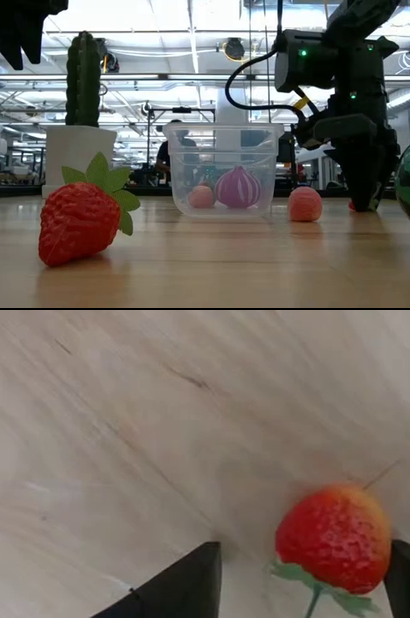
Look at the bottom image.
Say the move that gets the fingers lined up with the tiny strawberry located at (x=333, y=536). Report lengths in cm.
0.5 to the right, 1.4 up
